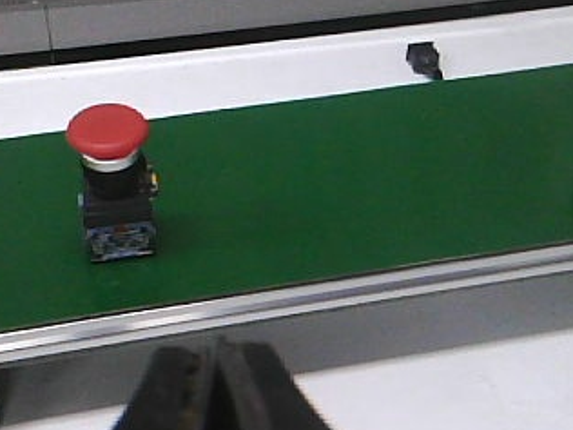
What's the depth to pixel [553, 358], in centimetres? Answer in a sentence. The estimated depth of pixel [553, 358] from the camera is 49.8 cm.
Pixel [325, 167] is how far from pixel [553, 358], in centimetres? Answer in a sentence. A string stretched from pixel [553, 358] to pixel [325, 167] would measure 16.0 cm.
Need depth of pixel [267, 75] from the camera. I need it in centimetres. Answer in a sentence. Relative to the camera, pixel [267, 75] sits at a depth of 68.8 cm.
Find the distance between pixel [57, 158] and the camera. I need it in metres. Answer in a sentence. Measured from the camera, pixel [57, 158] is 0.499 m away.
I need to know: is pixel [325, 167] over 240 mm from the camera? yes
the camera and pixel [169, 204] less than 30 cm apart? no
